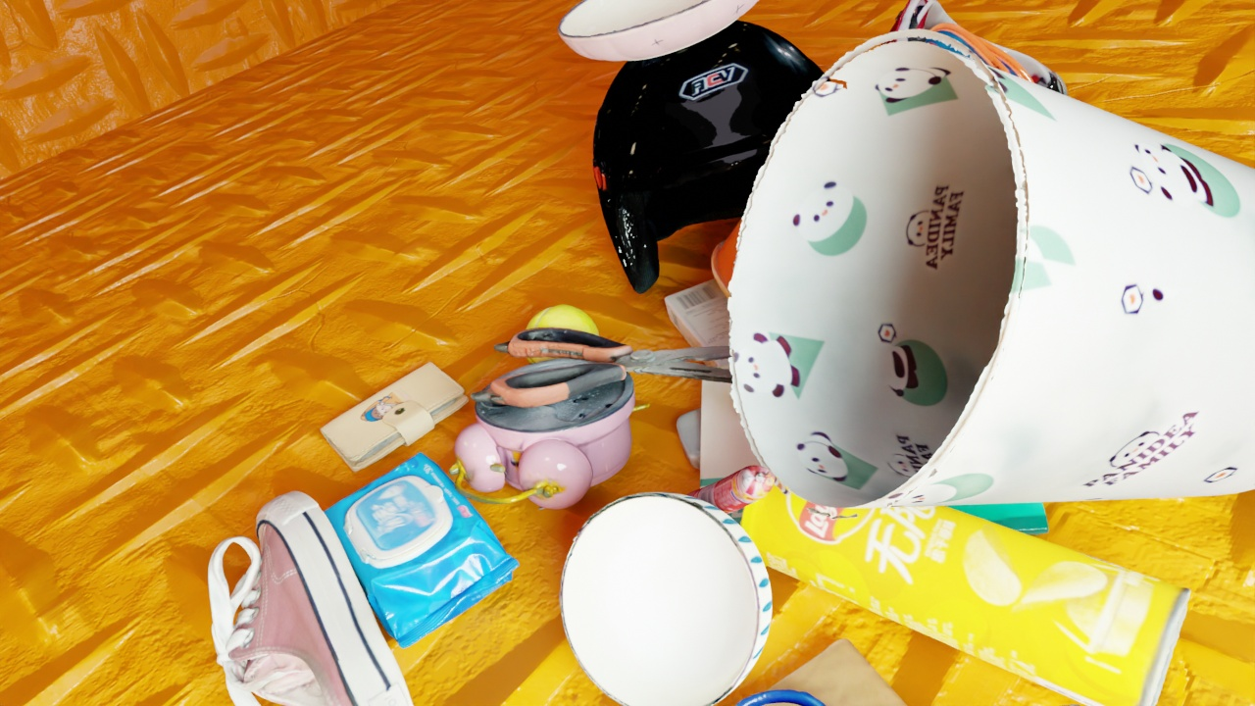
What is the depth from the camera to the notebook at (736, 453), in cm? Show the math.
Edges: (698, 453), (1043, 506)
Physical size parallel to the image plane ≈ 23.1 cm
Size in pixels = √((1043 - 698)² + (506 - 453)²) = 349 px
Focal length ≈ 900 px
Depth = focal length · physical size / size in pixels = 900 · 23.1 / 349 = 59.6 cm
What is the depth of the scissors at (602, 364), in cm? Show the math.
Edges: (493, 382), (732, 381)
Physical size parallel to the image plane ≈ 17.7 cm
Size in pixels = √((732 - 493)² + (382 - 381)²) = 239 px
Depth = focal length · physical size / size in pixels = 900 · 17.7 / 239 = 66.7 cm
